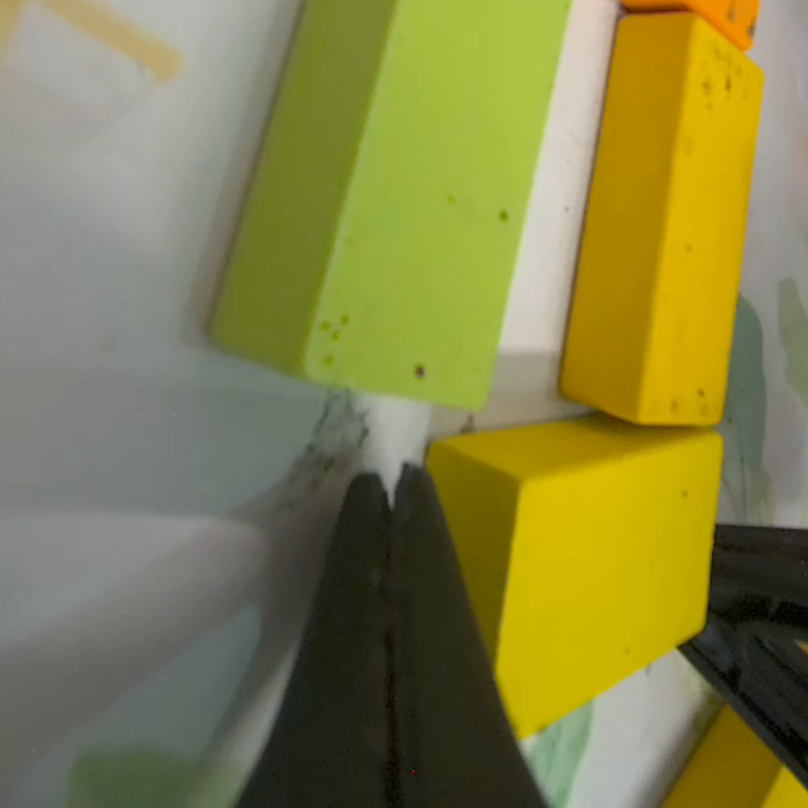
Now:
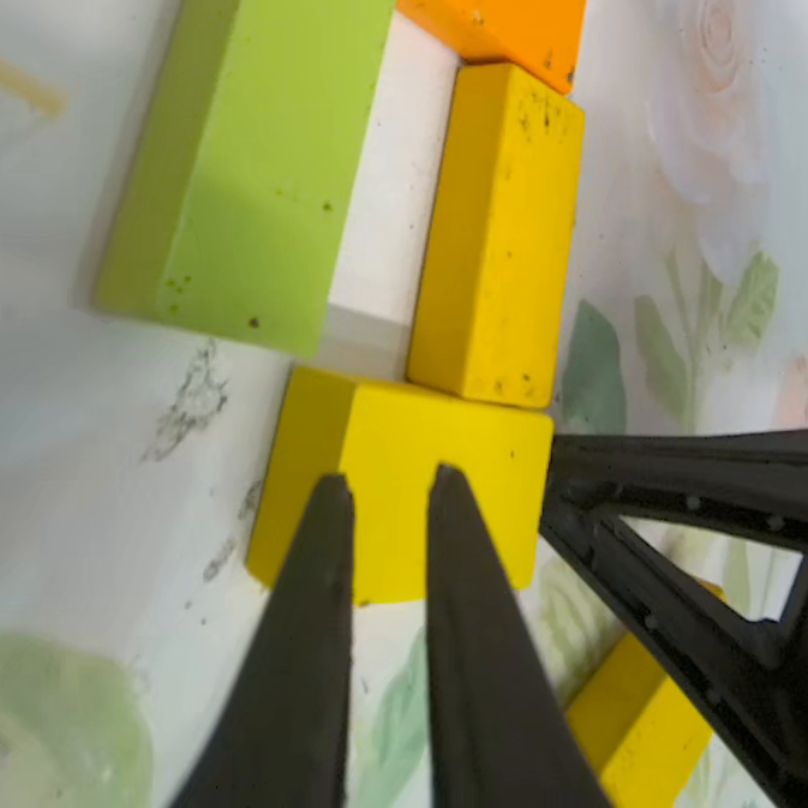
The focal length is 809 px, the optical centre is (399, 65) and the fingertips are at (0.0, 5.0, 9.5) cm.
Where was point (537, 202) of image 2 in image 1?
[715, 181]
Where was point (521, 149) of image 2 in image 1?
[702, 118]
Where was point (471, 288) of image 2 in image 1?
[647, 291]
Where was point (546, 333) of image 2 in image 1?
[720, 338]
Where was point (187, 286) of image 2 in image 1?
[344, 329]
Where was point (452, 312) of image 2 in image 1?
[620, 318]
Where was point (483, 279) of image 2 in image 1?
[661, 278]
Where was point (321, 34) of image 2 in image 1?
out of view
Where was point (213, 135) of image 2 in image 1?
[377, 123]
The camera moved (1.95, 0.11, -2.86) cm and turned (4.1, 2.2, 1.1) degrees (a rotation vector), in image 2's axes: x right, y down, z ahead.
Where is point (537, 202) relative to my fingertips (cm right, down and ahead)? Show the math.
Same point in image 1: (715, 181)
Lens distortion: small
Corrected for the turn = (715, 181) rotated by (-4.1, -2.2, -1.1) degrees = (686, 233)
Shift in x = 686 - 537 = 149 px
Pixels from centre = 686 - 399 = 287 px
Depth = (focal length * move right - pixels from centre * move ahead) / shift = (809 * 1.95 - 287 * (-2.86)) / 149 = (1577.55 - (-820.82)) / 149 = 2398.37 / 149 = 16.1 cm
Right of the camera = (x - centre x) * depth / focal length = (537 - 399) * 16.1 / 809 = 2.7 cm
Down from the camera = (y - centre y) * depth / focal length = (202 - 65) * 16.1 / 809 = 2.7 cm
Offset = (right, down, depth) - fingertips = (2.7, 2.7, 16.1) - (0.0, 5.0, 9.5) = (2.7, -2.3, 6.6) cm
Between the fingers? no
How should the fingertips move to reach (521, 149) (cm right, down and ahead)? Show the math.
Same point in image 1: (702, 118)
Lens distortion: small
Corrected for the turn = (702, 118) rotated by (-4.1, -2.2, -1.1) degrees = (671, 170)
Shift in x = 671 - 521 = 150 px
Pixels from centre = 671 - 399 = 272 px
Depth = (focal length * move right - pixels from centre * move ahead) / shift = (809 * 1.95 - 272 * (-2.86)) / 150 = (1577.55 - (-777.92)) / 150 = 2355.47 / 150 = 15.7 cm
Right of the camera = (x - centre x) * depth / focal length = (521 - 399) * 15.7 / 809 = 2.4 cm
Down from the camera = (y - centre y) * depth / focal length = (149 - 65) * 15.7 / 809 = 1.6 cm
Offset = (right, down, depth) - fingertips = (2.4, 1.6, 15.7) - (0.0, 5.0, 9.5) = (2.4, -3.4, 6.2) cm
Between the fingers? no
